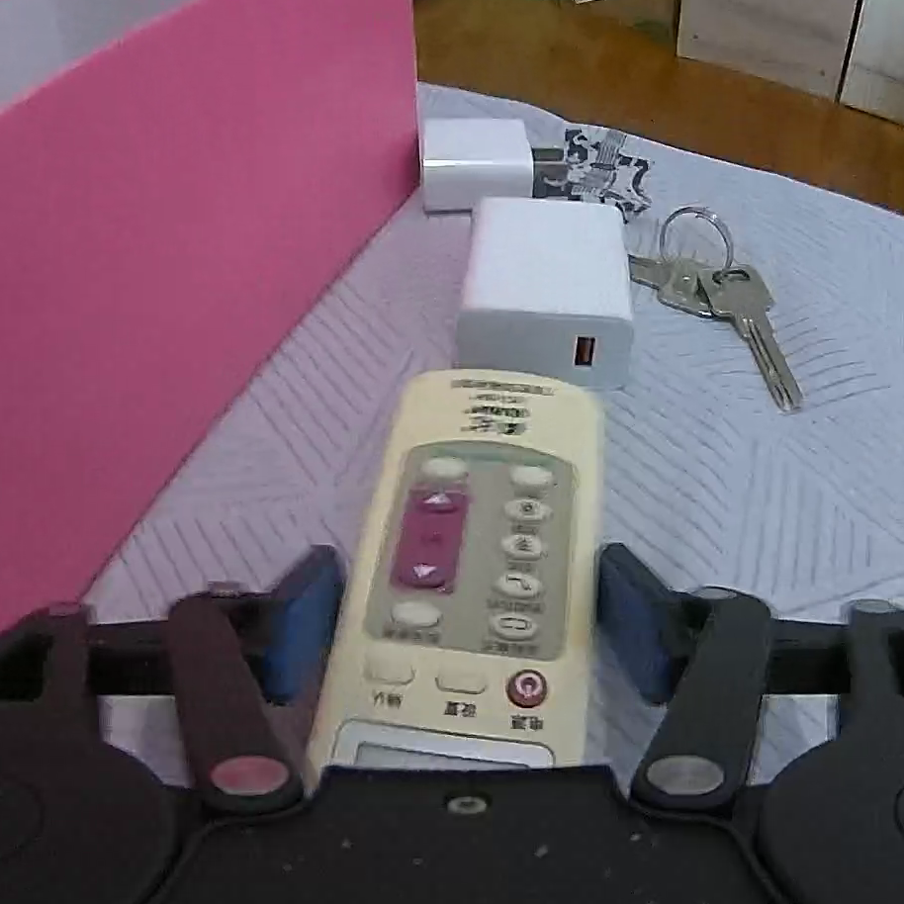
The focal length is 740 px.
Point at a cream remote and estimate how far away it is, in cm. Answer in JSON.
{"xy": [463, 643], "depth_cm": 11.8}
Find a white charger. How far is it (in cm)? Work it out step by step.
Location: (545, 299)
Edge pixels: (464, 283), (630, 299)
Span in the image = sqrt((630 - 464)^2 + (299 - 283)^2) = 167 px
Real span ≈ 4.5 cm
Depth = focal length * real span / span in the image = 740 * 4.5 / 167 = 19.9 cm
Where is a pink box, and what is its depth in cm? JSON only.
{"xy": [117, 156], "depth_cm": 13.2}
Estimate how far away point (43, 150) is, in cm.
11.4
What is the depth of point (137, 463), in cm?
16.9
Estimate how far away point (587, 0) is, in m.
1.909
